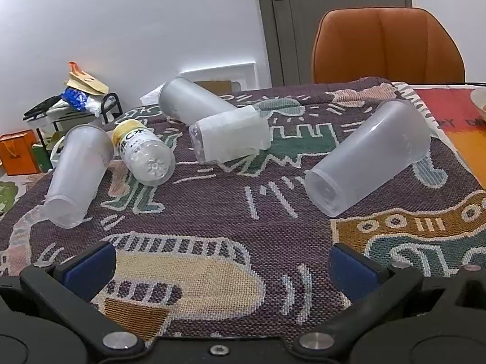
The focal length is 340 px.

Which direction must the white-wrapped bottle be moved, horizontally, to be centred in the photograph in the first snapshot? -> right
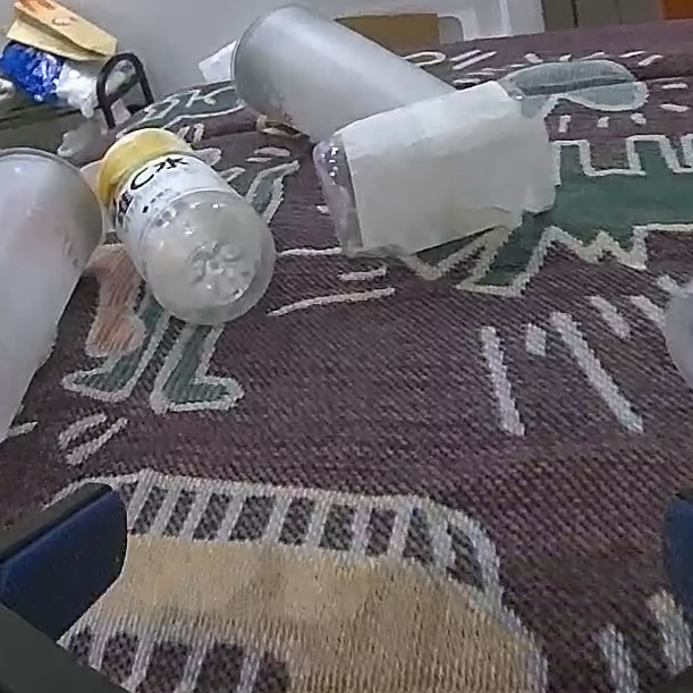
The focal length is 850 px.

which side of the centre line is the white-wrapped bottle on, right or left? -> left
